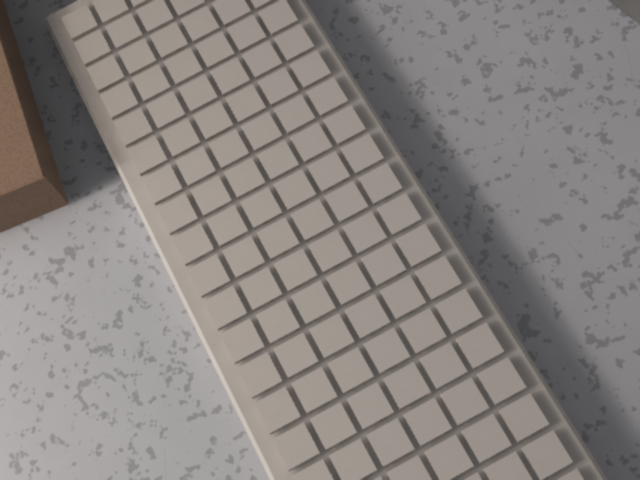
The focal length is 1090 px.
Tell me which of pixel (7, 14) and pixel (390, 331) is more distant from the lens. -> pixel (7, 14)
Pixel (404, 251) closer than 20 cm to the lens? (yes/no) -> No.
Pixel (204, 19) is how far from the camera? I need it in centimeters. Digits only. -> 58.3
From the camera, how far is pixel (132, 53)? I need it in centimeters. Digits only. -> 58.2
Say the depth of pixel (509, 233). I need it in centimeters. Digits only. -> 53.1
